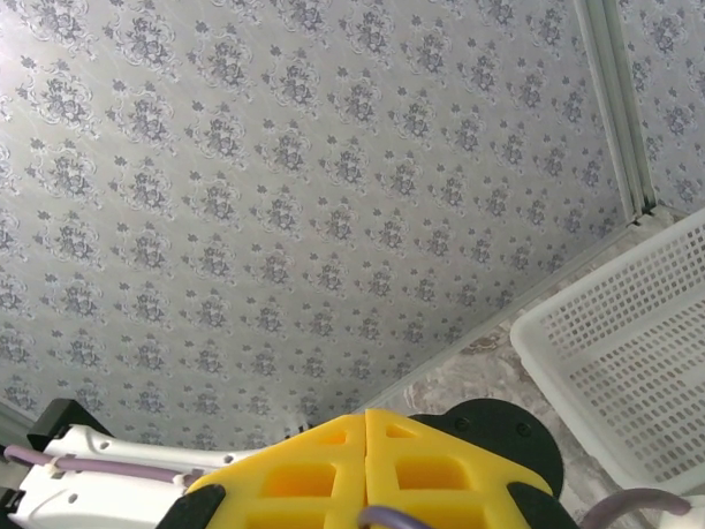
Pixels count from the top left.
Has the white basket at (646, 367) got more than 20 cm of space between it and the camera? Answer yes or no.
Yes.
What's the depth to point (292, 463)? Use centimeters.
About 7.1 cm.
Not the pixel distance, the real one: how far is the white basket at (646, 367) from point (203, 319)? Use centimeters.
About 61.3 cm.
Point (270, 407) or point (203, 319), which one's closer?
Point (203, 319).
Camera-to-point (497, 352) range? Use centimeters.
About 71.7 cm.
At what distance from the camera does point (48, 436) appear? Use centimeters.
About 32.0 cm.
What is the depth value of point (565, 70)? Use centimeters.
About 66.0 cm.
